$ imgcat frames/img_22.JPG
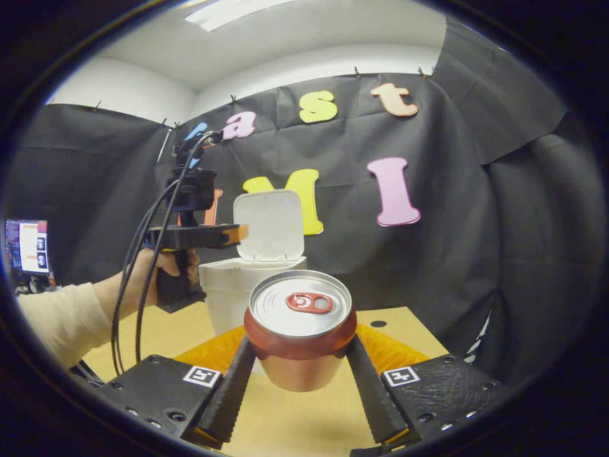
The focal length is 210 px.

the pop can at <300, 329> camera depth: 88 mm
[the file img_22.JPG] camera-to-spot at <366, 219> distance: 717 mm
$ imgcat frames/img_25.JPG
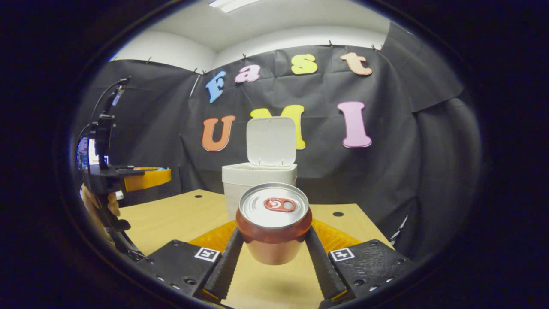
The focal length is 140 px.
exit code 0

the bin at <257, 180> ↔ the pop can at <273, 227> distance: 238 mm
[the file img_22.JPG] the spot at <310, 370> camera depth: 91 mm
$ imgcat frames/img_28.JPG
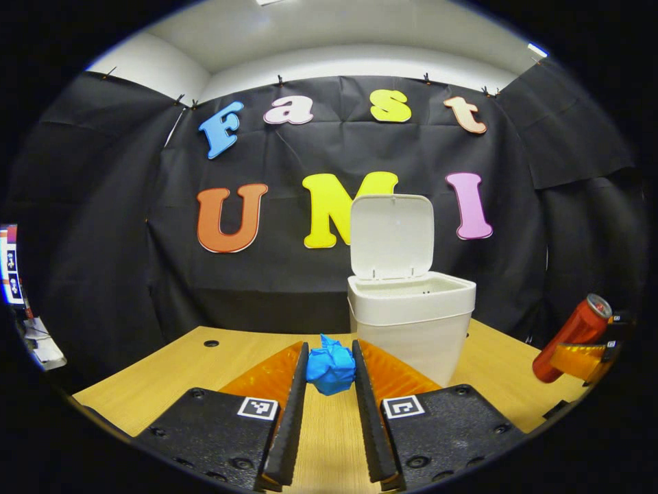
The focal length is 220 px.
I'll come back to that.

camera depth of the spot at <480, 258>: 698 mm
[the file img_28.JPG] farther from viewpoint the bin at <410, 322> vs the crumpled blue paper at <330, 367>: the bin
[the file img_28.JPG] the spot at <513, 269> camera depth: 620 mm
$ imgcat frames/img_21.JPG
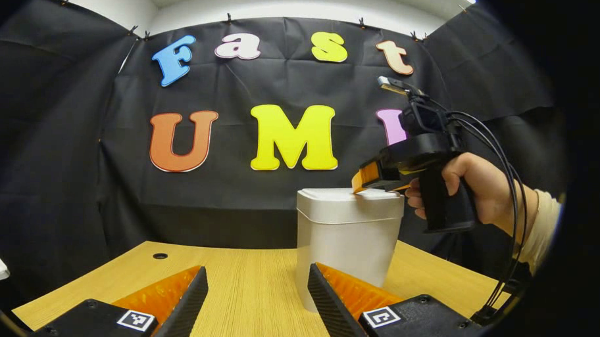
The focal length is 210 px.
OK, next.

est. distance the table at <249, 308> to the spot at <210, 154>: 607 mm
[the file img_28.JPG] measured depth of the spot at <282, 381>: 89 mm
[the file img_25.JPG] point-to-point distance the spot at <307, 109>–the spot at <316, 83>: 229 mm
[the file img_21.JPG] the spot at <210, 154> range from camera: 730 mm
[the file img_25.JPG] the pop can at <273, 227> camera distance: 85 mm
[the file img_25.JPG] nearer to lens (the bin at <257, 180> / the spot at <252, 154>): the bin at <257, 180>
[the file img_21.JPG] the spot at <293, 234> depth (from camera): 738 mm
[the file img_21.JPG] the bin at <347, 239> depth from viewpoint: 318 mm
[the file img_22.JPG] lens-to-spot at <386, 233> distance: 685 mm
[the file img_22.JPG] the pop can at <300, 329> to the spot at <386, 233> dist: 666 mm
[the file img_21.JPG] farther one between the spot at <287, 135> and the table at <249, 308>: the spot at <287, 135>
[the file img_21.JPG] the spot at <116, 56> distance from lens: 581 mm
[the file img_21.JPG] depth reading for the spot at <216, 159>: 732 mm
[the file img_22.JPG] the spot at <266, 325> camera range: 90 mm
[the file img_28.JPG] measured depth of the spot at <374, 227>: 431 mm
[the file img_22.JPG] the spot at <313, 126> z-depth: 839 mm
